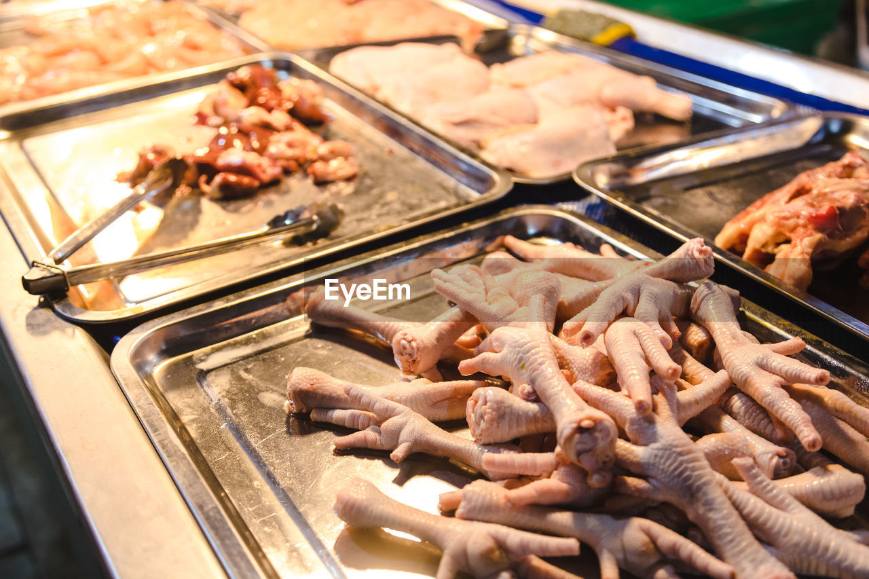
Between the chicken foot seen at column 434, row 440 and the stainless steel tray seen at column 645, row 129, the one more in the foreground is the chicken foot.
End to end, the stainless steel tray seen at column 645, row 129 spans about 433 millimeters.
